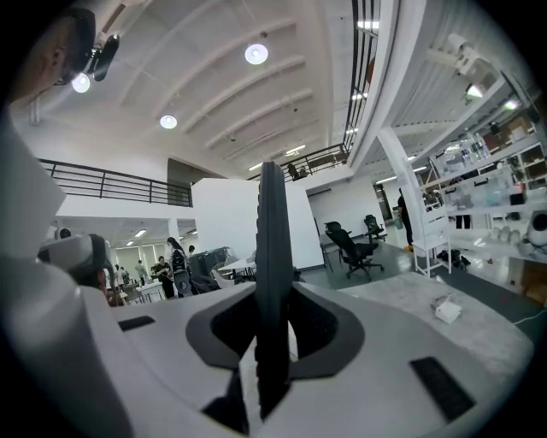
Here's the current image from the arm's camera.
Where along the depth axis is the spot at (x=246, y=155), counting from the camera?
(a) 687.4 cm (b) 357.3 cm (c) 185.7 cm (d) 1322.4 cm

a

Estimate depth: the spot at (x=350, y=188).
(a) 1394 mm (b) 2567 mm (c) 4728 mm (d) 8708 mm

c

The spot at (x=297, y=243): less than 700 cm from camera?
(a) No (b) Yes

b

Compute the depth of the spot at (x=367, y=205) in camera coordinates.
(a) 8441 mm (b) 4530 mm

b

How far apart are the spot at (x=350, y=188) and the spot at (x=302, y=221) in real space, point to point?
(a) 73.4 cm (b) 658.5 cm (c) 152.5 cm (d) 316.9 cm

d

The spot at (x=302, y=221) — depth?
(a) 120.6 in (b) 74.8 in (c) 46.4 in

a

